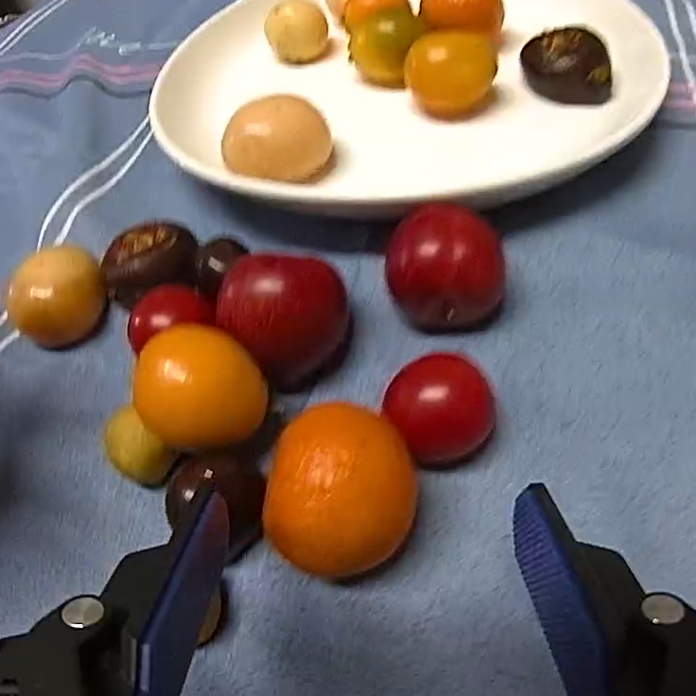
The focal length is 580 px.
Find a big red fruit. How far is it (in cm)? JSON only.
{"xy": [285, 309], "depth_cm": 16.8}
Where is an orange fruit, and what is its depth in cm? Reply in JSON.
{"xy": [342, 484], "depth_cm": 13.3}
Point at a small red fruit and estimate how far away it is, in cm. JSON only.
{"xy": [442, 408], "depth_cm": 15.3}
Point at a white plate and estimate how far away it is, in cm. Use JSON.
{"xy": [394, 156], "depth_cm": 24.2}
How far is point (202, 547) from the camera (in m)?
0.098
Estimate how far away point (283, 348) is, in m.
0.171
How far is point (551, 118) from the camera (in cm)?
24.1
